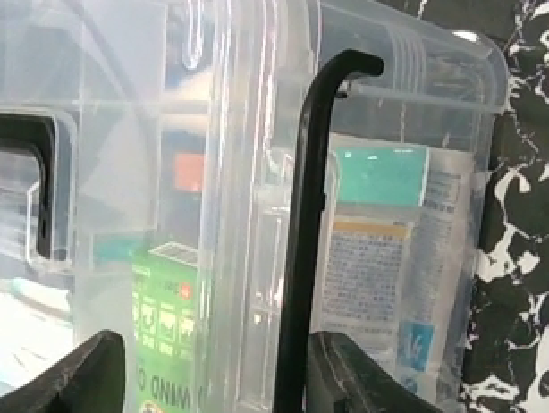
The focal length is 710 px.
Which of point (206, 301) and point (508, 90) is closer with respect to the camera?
point (206, 301)

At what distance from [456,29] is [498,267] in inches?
3.39

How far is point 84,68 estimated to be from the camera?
18.8cm

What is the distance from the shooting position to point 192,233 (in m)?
0.164

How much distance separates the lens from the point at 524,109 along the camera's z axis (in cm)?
24.2

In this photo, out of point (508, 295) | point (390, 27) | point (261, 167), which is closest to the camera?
point (261, 167)

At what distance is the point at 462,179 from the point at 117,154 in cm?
11.8

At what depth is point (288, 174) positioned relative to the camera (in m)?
0.157

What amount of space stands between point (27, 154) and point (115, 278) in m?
0.050

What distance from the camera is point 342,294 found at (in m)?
0.218

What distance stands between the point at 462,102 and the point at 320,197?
0.092m

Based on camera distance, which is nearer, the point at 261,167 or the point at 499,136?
the point at 261,167

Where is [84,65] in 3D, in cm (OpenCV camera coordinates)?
(-5.0, -3.7, 18.8)

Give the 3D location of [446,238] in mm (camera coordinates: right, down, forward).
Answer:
(58, 11, 239)

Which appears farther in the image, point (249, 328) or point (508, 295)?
point (508, 295)

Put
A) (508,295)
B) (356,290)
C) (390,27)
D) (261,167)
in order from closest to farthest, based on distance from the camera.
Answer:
(261,167), (390,27), (356,290), (508,295)

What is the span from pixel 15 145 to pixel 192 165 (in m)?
0.076

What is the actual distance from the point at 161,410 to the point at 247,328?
3.5 cm

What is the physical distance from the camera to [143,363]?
179mm

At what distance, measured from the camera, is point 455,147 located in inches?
9.06

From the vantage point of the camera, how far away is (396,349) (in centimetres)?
23.3

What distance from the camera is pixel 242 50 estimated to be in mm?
153

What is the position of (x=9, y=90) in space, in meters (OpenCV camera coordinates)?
(-0.081, -0.035, 0.215)
